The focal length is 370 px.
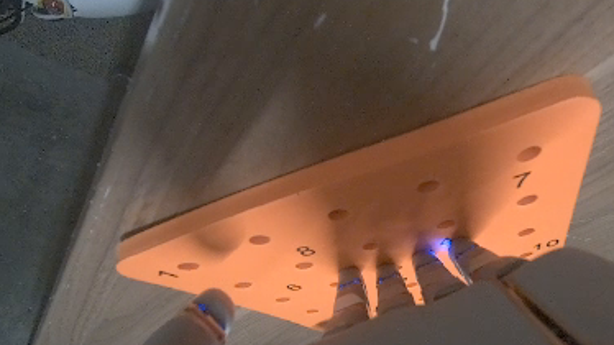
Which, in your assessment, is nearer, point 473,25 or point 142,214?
point 473,25

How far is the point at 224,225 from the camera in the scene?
12.7cm

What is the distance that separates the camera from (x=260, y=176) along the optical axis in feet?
0.395

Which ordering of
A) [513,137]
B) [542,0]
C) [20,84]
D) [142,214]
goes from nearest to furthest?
[542,0], [513,137], [142,214], [20,84]

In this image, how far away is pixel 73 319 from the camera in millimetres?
215

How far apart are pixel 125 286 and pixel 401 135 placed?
0.144m

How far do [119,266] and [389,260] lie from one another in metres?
0.098

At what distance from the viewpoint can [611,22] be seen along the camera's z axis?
7.5 centimetres

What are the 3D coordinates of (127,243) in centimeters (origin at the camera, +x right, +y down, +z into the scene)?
(-6.1, 2.4, 14.4)

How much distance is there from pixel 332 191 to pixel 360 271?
0.159ft

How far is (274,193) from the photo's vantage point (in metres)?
0.118

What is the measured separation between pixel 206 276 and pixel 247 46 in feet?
0.311

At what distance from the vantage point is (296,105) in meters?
0.098

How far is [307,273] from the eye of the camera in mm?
151

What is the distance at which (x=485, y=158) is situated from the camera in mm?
99

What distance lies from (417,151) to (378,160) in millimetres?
12

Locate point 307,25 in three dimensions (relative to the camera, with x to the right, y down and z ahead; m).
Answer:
(0.001, -0.028, 0.082)

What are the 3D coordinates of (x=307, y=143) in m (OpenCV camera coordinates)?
(0.001, -0.007, 0.108)

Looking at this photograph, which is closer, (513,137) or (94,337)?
(513,137)

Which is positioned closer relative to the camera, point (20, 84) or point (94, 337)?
point (94, 337)

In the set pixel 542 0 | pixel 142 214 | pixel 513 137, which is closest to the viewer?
pixel 542 0

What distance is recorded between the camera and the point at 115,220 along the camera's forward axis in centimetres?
14.1

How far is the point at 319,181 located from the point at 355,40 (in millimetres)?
41
